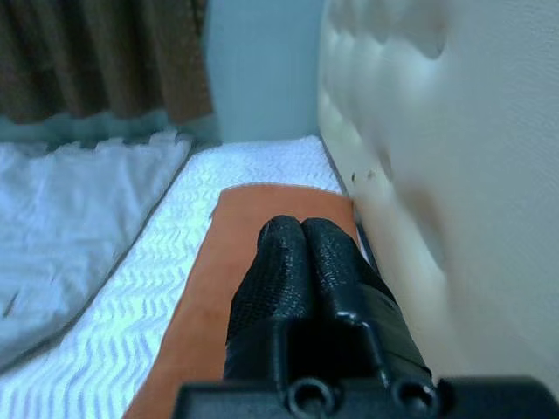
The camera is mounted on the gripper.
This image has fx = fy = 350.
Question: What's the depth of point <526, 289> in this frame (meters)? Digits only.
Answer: 0.188

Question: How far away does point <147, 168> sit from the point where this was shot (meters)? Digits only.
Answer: 0.856

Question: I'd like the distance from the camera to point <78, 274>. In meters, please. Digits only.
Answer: 0.525

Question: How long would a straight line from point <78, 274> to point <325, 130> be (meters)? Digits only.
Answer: 0.614

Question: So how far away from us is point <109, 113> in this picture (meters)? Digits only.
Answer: 0.991

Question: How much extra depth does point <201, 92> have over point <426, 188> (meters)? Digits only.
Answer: 0.621

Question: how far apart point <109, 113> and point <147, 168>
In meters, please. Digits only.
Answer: 0.271

